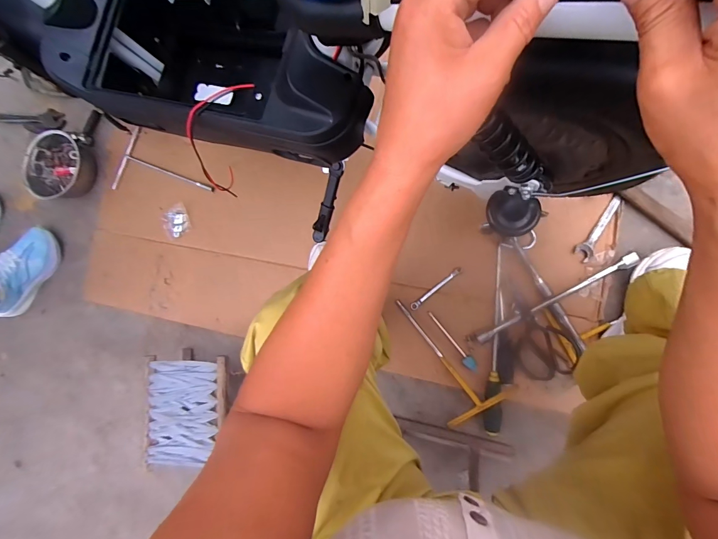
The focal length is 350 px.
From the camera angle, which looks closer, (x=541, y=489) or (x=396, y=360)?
(x=541, y=489)

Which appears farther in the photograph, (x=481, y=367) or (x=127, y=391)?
(x=127, y=391)

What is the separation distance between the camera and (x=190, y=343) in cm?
91.3

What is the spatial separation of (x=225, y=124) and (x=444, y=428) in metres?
0.725

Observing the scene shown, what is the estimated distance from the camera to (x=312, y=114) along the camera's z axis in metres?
0.453

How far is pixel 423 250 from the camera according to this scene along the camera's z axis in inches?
31.07

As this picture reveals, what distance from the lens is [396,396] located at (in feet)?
2.651

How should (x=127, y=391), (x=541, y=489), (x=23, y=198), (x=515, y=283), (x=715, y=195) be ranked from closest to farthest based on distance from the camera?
(x=715, y=195) → (x=541, y=489) → (x=515, y=283) → (x=127, y=391) → (x=23, y=198)

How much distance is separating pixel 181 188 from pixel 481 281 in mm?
791

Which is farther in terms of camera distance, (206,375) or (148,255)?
(148,255)

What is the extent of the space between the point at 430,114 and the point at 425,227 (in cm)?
60.8

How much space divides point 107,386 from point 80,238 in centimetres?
43.0

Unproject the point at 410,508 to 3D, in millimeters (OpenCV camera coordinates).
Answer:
(37, 171, 254)

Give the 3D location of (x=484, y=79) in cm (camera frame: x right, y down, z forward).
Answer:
(6.5, -9.8, 18.3)

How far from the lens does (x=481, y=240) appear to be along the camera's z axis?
0.765 m

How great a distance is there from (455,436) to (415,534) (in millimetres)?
591

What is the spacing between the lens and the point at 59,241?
1041 mm

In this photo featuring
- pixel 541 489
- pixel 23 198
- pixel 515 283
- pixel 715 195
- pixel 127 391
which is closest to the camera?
pixel 715 195

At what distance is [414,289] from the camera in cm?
79.1

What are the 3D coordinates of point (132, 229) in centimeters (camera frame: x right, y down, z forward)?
(-62.1, -10.9, 97.0)

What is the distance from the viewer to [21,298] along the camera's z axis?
1002mm

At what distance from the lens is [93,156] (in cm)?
100.2

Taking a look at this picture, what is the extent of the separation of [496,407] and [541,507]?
349mm
